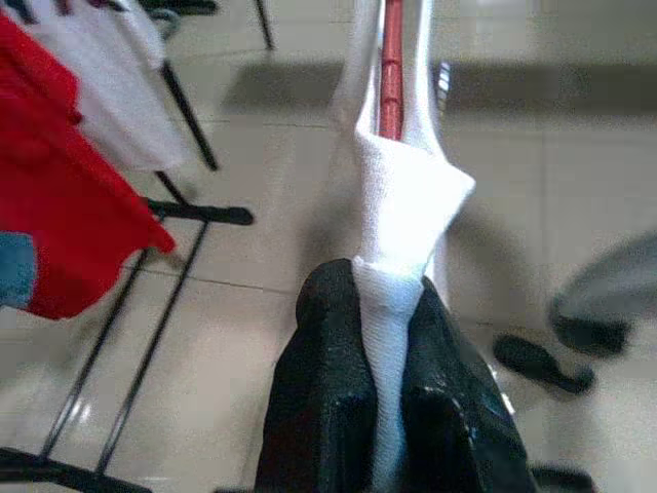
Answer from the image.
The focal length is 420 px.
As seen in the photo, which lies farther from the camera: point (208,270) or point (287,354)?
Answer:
point (208,270)
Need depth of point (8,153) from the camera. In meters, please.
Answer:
approximately 0.595 m
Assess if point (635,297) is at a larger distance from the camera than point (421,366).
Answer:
yes
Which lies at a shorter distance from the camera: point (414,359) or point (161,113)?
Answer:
point (414,359)
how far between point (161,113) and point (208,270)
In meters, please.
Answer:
approximately 0.388 m
